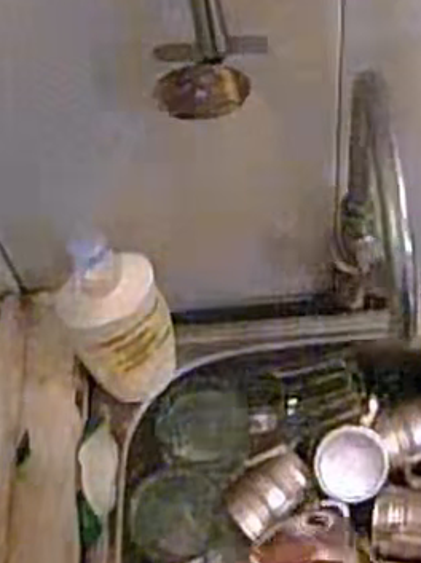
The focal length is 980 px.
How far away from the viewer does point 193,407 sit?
95.6 centimetres

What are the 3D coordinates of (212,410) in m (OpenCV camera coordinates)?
(0.003, 0.124, 0.972)

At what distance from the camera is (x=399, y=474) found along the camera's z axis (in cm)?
95.3

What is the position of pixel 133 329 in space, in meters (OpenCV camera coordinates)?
(-0.064, 0.039, 0.834)

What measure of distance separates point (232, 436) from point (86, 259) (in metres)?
0.321

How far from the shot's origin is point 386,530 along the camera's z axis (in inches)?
36.95

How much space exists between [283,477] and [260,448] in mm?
40

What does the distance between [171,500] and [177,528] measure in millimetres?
27

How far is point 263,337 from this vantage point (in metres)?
0.931

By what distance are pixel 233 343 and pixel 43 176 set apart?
267 mm

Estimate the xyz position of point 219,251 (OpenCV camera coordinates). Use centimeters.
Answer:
(0.8, -2.7, 84.7)

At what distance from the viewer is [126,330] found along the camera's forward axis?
2.719 ft

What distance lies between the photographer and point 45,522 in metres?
0.850

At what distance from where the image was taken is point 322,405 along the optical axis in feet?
3.102

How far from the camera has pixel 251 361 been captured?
945mm

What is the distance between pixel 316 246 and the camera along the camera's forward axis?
0.851 metres
